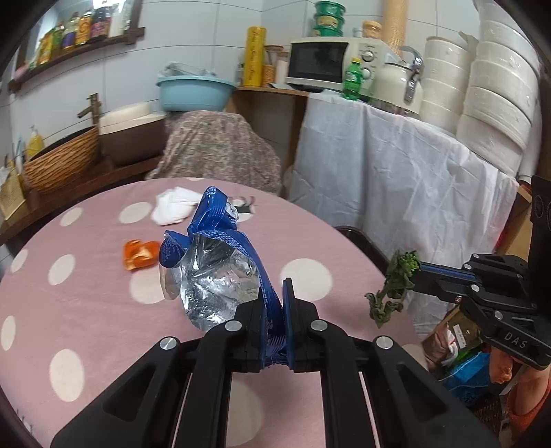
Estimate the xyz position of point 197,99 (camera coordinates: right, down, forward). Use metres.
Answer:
(-0.293, -0.486, 0.631)

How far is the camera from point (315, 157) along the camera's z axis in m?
0.689

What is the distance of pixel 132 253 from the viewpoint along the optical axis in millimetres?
241

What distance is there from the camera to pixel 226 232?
0.411ft

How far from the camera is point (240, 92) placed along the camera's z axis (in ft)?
3.449

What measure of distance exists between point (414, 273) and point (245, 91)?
1.309 metres

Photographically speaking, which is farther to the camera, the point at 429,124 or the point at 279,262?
the point at 429,124

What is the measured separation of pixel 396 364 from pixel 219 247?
11.2 centimetres

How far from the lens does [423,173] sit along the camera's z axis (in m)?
0.444

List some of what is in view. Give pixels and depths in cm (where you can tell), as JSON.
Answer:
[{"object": "orange peel", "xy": [141, 255], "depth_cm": 24.3}, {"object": "pink dotted table", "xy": [86, 310]}, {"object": "white-sheeted counter", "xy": [396, 165], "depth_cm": 49.7}, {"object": "crumpled white tissue", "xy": [174, 205], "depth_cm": 33.0}, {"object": "microwave", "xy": [324, 62], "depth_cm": 62.9}]

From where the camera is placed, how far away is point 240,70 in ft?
3.003

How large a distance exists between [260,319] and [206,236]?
6.6 cm

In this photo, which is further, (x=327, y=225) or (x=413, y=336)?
(x=327, y=225)

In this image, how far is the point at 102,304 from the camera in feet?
0.626

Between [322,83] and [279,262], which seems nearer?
[279,262]

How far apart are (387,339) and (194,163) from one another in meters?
0.756

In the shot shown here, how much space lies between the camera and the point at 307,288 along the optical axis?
0.259 m

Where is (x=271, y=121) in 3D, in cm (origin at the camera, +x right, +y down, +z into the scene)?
(-2.7, -63.1, 110.3)
